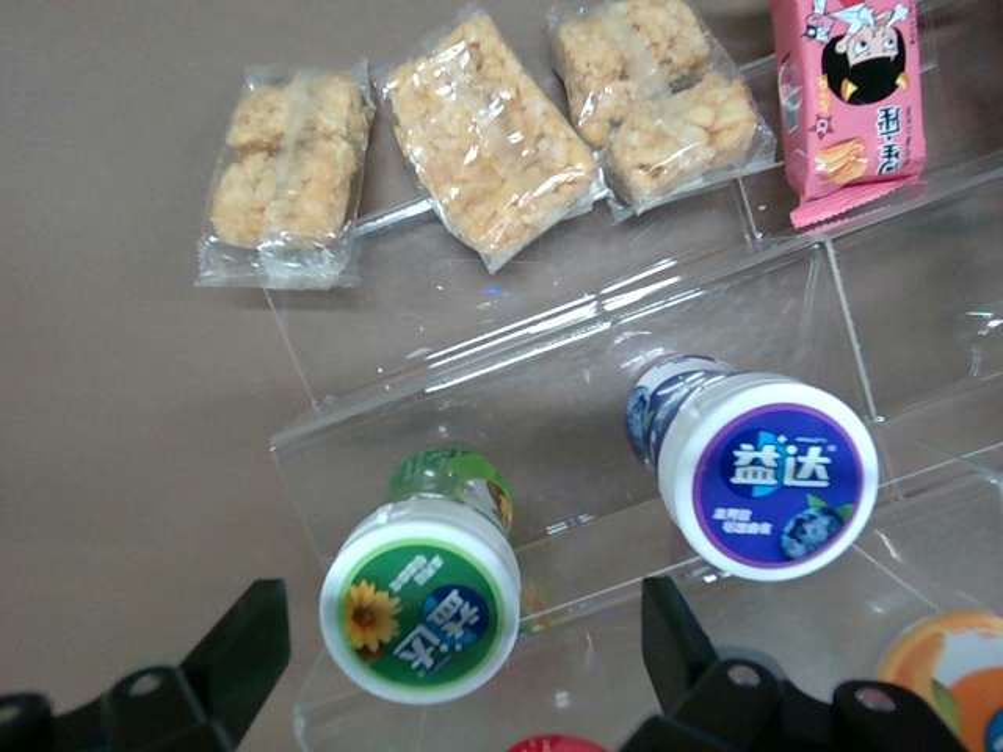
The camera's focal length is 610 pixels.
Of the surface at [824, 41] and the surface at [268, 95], the surface at [268, 95] is lower.
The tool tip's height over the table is 0.175 meters.
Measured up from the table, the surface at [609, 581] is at 0.017 meters.
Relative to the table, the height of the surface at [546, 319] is 0.000 meters.
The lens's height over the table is 0.322 meters.
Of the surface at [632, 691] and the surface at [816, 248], the surface at [816, 248] is higher.
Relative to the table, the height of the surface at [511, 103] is 0.038 meters.
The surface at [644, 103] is 0.042 meters above the table.
